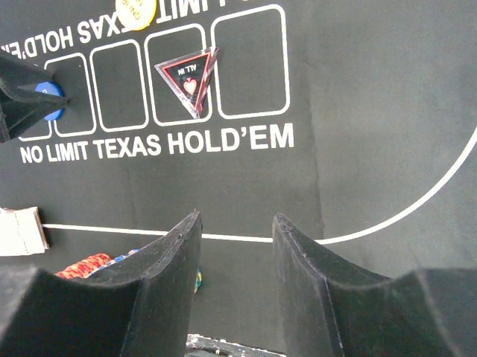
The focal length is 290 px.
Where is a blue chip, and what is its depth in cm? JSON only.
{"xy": [52, 88], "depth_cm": 35.9}
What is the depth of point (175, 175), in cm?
32.5
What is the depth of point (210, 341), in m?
0.35
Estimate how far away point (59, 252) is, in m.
0.43
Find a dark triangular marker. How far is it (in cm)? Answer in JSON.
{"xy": [186, 74], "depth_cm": 29.2}
